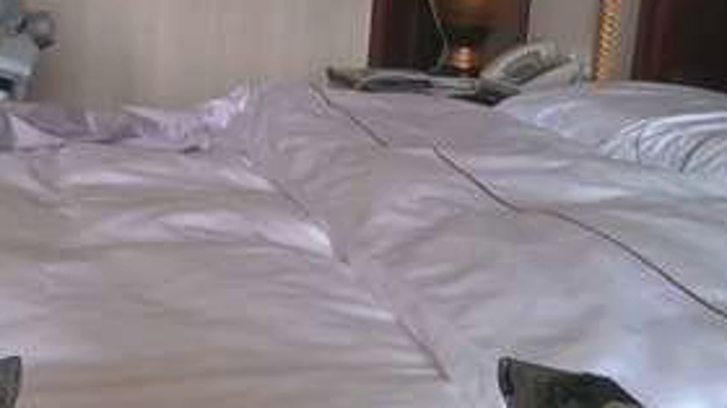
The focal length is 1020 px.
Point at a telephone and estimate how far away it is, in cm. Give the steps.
Pixel: (533, 66)
Endpoints: (478, 73), (578, 59)
Span in the image = sqrt((578 - 478)^2 + (73 - 59)^2) = 101 px
True span ≈ 23.1 cm
Distance from the camera = focal length * true span / span in the image = 1020 * 23.1 / 101 = 233.3 cm
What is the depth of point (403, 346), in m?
0.775
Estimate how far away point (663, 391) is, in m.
0.604
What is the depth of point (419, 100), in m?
1.731
